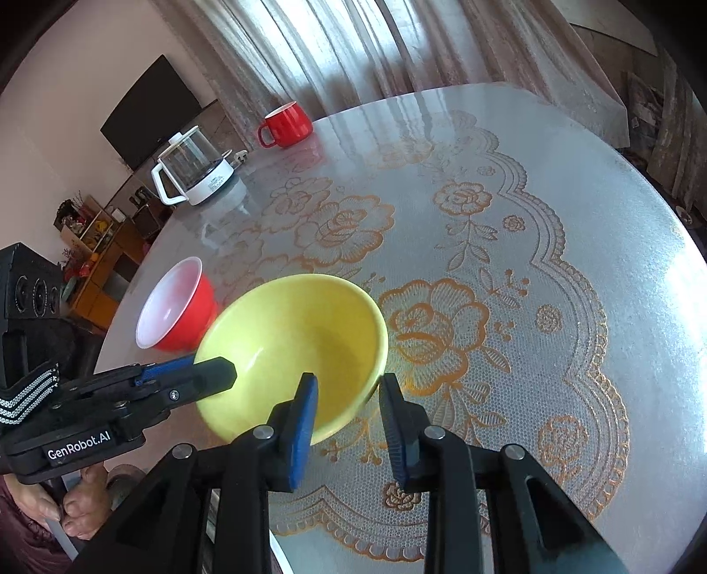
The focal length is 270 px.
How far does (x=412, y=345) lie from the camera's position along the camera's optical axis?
0.175 meters

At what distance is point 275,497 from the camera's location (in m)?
0.147

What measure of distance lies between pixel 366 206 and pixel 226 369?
218mm

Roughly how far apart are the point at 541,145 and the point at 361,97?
1.447 meters

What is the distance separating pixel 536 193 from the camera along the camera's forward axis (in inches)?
7.87

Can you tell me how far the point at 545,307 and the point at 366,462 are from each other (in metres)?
0.154

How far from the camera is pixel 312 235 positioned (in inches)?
11.24

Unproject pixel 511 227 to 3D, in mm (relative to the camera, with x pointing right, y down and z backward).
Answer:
(138, -68, -193)

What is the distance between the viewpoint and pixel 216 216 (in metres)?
0.448

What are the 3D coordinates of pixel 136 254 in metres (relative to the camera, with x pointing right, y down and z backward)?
(-2.186, -0.555, -2.153)

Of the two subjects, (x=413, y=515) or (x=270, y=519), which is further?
(x=270, y=519)

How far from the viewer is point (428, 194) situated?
25.1 cm

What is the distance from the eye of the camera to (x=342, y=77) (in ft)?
3.724

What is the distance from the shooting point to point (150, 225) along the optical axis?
2007 mm

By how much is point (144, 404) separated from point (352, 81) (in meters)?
1.708

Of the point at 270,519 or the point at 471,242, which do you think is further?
the point at 471,242

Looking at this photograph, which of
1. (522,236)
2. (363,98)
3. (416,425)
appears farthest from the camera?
(363,98)

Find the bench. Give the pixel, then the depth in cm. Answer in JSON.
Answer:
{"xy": [553, 230], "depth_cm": 17.4}
